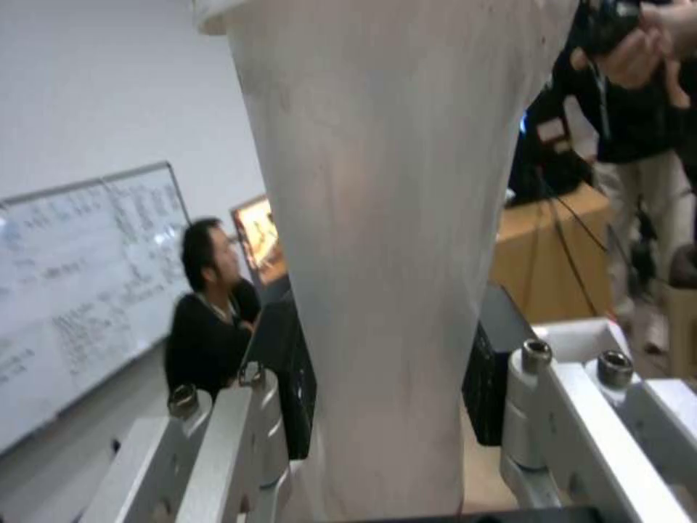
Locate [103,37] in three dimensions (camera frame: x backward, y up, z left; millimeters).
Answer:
(-2520, 1235, 1762)

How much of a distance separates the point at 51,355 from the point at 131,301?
1.604ft

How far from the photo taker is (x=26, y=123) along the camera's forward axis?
6.770 ft

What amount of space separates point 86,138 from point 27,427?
1.366m

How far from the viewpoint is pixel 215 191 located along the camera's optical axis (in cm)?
314.0

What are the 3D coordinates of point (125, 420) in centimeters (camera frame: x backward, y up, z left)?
(-235.2, -78.7, 149.4)

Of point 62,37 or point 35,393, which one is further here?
point 62,37

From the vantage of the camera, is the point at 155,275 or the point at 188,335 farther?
the point at 155,275

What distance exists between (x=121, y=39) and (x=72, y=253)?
4.414ft

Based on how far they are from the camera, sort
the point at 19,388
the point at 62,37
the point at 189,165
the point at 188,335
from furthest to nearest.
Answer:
the point at 189,165 > the point at 62,37 > the point at 19,388 > the point at 188,335

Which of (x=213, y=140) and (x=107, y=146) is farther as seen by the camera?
(x=213, y=140)

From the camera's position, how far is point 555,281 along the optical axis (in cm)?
138.6

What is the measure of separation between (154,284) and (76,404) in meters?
0.717

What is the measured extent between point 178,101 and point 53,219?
4.249 ft

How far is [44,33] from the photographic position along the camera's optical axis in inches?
87.53

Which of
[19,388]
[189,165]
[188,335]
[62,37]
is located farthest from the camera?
[189,165]

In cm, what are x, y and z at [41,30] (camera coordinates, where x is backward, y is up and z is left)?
(-220.9, 111.5, 193.2)

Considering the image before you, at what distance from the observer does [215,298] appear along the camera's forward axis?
1.599m

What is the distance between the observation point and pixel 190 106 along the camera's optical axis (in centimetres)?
305.9

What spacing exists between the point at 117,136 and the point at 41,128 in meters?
0.436

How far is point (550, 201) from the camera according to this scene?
1.568m

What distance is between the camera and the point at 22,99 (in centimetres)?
206.9

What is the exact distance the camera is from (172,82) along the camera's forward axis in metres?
2.940
